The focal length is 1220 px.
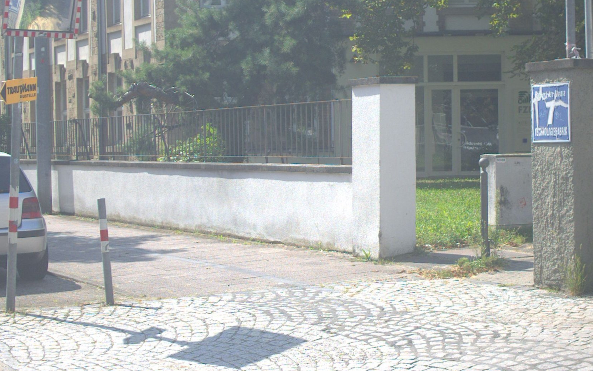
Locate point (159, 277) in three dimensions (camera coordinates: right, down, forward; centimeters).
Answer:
(-141, 94, 1257)

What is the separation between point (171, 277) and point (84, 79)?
2992cm

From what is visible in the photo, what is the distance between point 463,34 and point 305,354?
26.4 meters

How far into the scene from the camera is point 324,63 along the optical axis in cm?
2626

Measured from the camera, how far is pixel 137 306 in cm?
1078

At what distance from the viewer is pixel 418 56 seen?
1109 inches

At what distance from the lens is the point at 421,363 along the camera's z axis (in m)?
8.04

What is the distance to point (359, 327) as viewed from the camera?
919cm

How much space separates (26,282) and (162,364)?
4.88 meters

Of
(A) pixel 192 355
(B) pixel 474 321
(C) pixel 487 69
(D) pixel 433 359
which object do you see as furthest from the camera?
(C) pixel 487 69

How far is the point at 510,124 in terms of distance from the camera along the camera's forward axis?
128 ft

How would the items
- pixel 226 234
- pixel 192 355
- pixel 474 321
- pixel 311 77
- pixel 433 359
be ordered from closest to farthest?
pixel 433 359
pixel 192 355
pixel 474 321
pixel 226 234
pixel 311 77

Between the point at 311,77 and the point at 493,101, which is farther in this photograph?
the point at 493,101

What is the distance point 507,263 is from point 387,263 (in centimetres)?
141

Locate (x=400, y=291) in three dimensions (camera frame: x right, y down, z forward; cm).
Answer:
(93, 94, 1095)

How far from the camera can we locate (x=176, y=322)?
9802 millimetres

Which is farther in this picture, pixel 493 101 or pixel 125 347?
pixel 493 101

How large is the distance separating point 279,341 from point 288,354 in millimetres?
499

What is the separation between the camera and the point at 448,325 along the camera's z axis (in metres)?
9.13

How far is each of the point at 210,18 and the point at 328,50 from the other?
298cm

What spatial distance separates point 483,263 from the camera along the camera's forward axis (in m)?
11.8

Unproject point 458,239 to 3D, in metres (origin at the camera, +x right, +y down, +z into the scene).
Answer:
(1.84, 0.61, 13.85)

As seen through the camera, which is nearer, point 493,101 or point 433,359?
point 433,359
